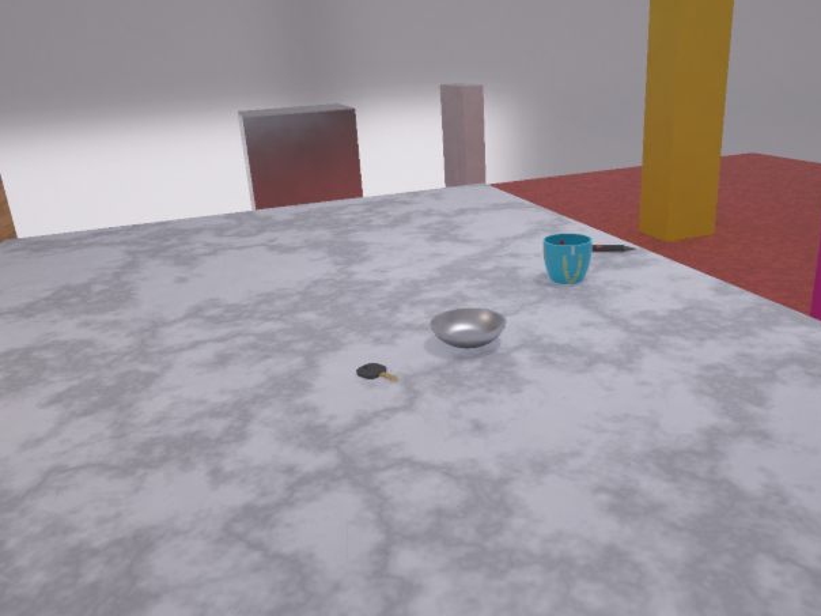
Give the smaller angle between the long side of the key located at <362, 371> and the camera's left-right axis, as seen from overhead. 42 deg
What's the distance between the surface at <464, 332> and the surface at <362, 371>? 131 millimeters
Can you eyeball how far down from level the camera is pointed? 21 deg
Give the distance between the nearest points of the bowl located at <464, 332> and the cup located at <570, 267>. 160 millimeters
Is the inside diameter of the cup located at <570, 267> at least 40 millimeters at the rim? yes
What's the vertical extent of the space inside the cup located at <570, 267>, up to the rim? 48 millimeters
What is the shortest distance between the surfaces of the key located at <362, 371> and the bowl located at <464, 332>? 65 millimeters
